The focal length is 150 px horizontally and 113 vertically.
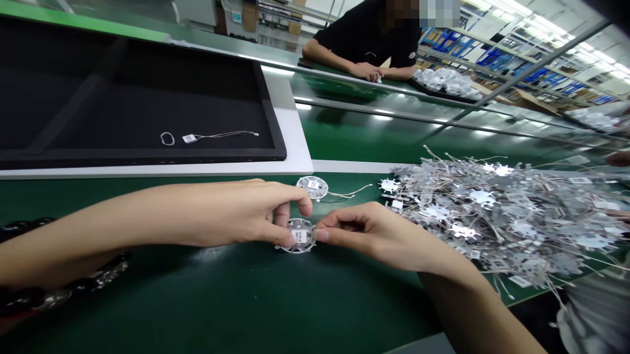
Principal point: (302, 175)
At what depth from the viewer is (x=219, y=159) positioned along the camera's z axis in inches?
9.07

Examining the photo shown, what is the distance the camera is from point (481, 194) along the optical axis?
25.4cm

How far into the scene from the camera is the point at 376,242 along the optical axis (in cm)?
13.2

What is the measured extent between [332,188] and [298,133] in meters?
0.169

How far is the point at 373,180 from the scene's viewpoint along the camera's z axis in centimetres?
31.9

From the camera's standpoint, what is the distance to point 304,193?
0.506ft

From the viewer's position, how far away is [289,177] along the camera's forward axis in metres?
0.284

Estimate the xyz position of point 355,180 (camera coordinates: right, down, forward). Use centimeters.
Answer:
(10.8, 1.3, 30.9)

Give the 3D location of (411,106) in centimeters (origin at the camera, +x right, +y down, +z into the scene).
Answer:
(75.5, -63.9, 105.5)

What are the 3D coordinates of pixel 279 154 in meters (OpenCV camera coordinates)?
(-0.038, -0.046, 0.250)

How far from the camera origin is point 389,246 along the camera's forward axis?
5.04 inches

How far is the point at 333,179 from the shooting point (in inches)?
11.80

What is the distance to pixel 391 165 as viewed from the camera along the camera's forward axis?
0.354 m

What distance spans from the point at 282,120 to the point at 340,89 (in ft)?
1.690
